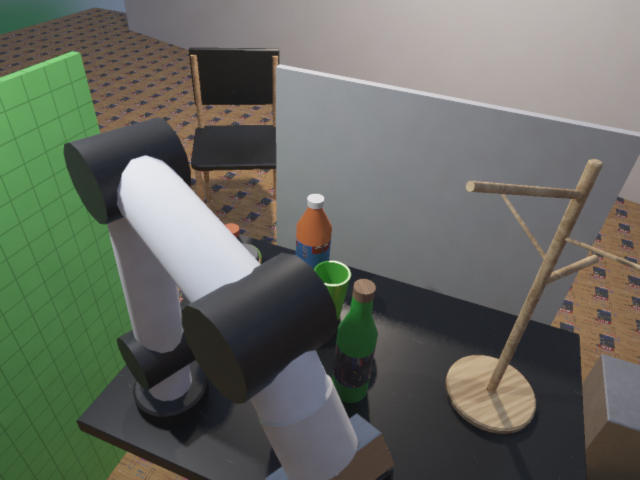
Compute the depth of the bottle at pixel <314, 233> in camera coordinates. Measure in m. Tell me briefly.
Approximately 0.874 m.
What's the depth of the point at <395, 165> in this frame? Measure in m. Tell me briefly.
The depth is 1.106 m.
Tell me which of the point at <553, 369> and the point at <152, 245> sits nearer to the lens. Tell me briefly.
Should be the point at <152, 245>.
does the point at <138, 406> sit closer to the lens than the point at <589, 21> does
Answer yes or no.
Yes
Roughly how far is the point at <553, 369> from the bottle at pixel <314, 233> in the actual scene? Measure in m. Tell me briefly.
My estimate is 0.487 m.
